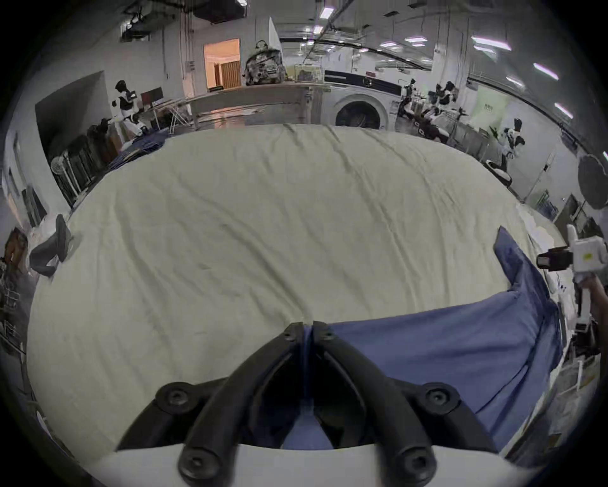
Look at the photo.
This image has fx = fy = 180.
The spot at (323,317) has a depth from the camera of 0.179 m.
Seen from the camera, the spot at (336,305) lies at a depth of 0.188 m.
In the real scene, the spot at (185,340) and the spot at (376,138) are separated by 0.756 m, point to point.
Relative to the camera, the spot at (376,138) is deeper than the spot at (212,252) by 0.344 m.
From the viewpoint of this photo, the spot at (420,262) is 0.229 m away.
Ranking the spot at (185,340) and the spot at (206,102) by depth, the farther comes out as the spot at (206,102).
